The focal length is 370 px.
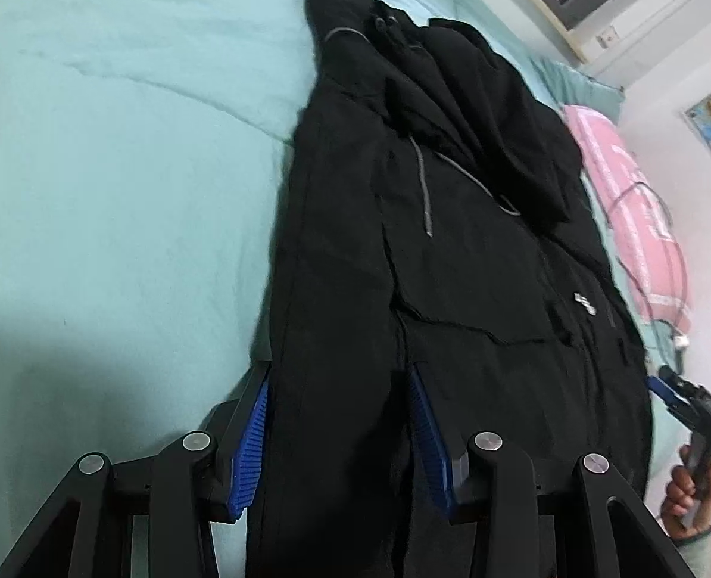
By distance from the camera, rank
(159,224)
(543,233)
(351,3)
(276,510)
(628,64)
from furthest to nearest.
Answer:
(628,64) → (543,233) → (351,3) → (159,224) → (276,510)

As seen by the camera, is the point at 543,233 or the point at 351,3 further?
the point at 543,233

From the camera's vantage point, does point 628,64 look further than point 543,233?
Yes

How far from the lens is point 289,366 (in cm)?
11.7

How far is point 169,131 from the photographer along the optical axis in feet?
0.463

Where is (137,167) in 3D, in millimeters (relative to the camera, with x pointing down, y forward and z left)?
(-49, 125, 89)

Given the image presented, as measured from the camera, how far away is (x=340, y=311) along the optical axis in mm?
132

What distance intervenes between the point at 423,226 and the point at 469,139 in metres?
0.123

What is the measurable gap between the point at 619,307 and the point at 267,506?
0.506 meters

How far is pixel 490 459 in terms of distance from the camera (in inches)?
2.77

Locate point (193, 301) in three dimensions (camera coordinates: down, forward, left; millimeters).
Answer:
(5, 118, 56)

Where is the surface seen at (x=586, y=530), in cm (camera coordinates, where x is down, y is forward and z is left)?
(4.6, 4.8, -4.4)

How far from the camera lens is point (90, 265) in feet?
0.327

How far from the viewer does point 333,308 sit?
0.433 feet

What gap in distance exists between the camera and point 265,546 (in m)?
0.086

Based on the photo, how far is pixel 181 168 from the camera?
136 millimetres

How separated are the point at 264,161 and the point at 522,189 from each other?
0.222 meters

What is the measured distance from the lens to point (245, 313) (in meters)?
0.126

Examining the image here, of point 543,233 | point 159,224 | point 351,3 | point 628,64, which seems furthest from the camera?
point 628,64

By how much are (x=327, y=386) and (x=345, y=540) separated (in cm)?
5.3

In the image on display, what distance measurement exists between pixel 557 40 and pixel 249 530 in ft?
4.798

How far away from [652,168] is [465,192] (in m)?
1.295
